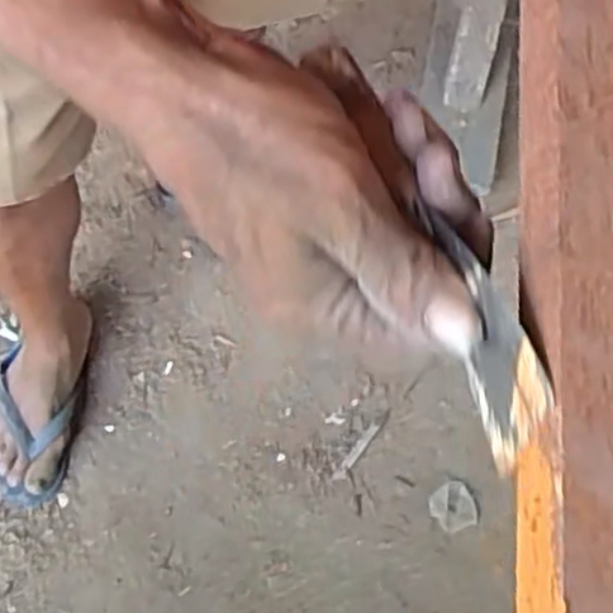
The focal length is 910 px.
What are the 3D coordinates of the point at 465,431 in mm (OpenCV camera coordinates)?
(204, 162, 1165)

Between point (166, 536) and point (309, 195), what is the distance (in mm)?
892

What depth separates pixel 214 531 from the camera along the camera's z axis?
1098 mm

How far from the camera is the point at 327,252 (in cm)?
28.1

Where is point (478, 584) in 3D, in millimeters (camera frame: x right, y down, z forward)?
(212, 345, 1109)

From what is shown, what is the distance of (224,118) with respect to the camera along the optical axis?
27.3 centimetres

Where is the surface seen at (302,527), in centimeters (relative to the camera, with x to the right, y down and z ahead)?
(-0.6, 27.5, 110.9)

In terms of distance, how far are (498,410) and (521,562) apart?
0.05 m

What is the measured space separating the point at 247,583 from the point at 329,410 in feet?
0.78

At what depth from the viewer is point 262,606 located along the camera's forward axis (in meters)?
1.07

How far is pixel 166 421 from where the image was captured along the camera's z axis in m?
1.14

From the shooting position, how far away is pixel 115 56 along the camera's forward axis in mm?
283

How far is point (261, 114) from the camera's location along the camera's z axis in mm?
272

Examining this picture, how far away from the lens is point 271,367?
1153mm

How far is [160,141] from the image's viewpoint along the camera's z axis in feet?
0.94

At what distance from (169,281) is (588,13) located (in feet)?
3.10
